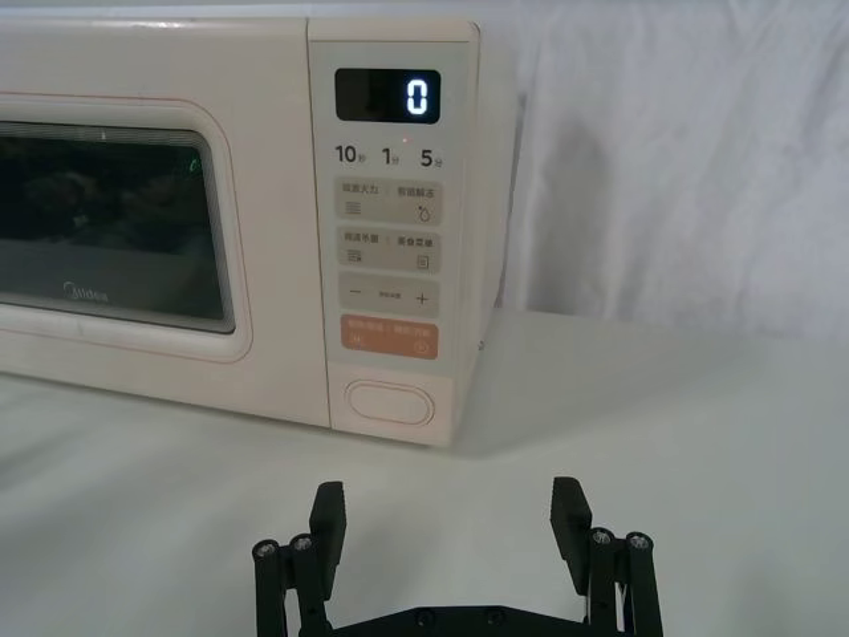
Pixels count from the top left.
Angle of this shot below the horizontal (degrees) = 26°
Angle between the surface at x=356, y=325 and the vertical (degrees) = 1°
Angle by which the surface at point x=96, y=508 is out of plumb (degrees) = 90°
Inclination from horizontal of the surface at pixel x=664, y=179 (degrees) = 87°
